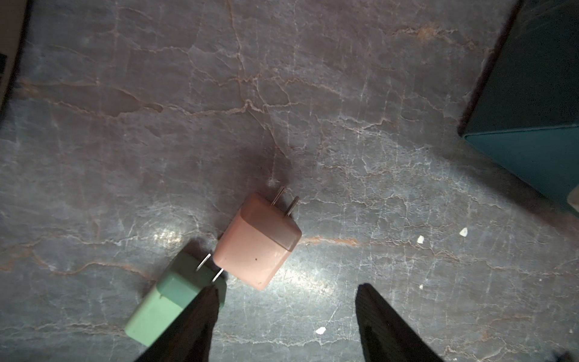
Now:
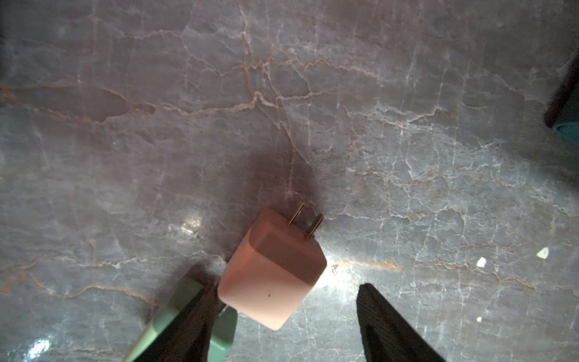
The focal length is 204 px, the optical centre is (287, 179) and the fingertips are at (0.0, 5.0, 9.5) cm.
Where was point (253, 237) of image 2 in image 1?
[243, 212]
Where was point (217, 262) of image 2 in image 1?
[210, 240]
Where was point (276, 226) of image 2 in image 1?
[263, 203]
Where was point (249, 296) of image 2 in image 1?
[240, 260]
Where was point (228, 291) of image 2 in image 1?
[222, 256]
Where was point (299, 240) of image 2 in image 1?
[280, 216]
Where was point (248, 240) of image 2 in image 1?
[240, 214]
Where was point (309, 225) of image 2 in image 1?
[288, 206]
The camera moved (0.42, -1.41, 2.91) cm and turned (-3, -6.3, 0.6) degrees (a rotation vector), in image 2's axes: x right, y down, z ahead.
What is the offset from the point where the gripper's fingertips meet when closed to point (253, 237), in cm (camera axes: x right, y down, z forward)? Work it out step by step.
Match in image 1: (243, 212)
Lens distortion: small
With the camera's turn undone = (243, 212) rotated by (3, 6.3, -0.6) degrees = (267, 201)
Parallax in y = 201 - 237 = -36 px
Pixels from centre = 201 - 179 = 22 px
Depth = (focal length · move down - pixels from centre · move ahead) / parallax = (204 · (-1.41) - 22 · 2.91) / (-36) = (-287.64 - 64.02) / (-36) = -351.66 / (-36) = 9.8 cm
Right of the camera ≈ -1.6 cm
Down from the camera ≈ 2.6 cm
From the fingertips = (right, down, depth) - fingertips = (-1.6, 2.6, 9.8) - (0.0, 5.0, 9.5) = (-1.6, -2.4, 0.3) cm
Between the fingers? no
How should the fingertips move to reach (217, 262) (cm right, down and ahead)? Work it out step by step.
Match in image 1: (210, 240)
Lens distortion: small
With the camera's turn undone = (210, 240) rotated by (3, 6.3, -0.6) degrees = (236, 227)
Parallax in y = 227 - 262 = -35 px
Pixels from centre = 227 - 179 = 48 px
Depth = (focal length · move down - pixels from centre · move ahead) / parallax = (204 · (-1.41) - 48 · 2.91) / (-35) = (-287.64 - 139.68) / (-35) = -427.32 / (-35) = 12.2 cm
Right of the camera ≈ -4.2 cm
Down from the camera ≈ 4.7 cm
From the fingertips = (right, down, depth) - fingertips = (-4.2, 4.7, 12.2) - (0.0, 5.0, 9.5) = (-4.2, -0.3, 2.7) cm
Between the fingers? no
